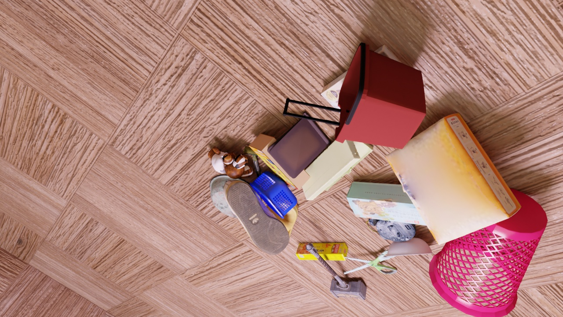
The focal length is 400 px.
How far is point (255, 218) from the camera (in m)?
0.981
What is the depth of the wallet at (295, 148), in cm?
85.1
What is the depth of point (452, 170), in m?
0.689
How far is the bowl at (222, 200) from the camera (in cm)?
111.0
